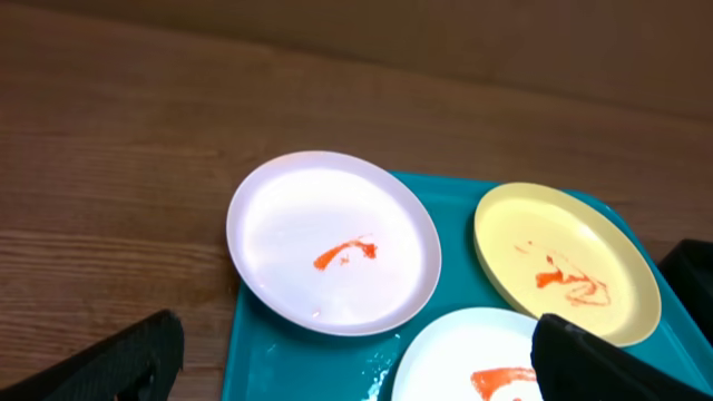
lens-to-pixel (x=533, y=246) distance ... 37.4cm.
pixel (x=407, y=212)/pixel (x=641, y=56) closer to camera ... Pixel (x=407, y=212).
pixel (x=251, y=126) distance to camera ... 42.3cm.
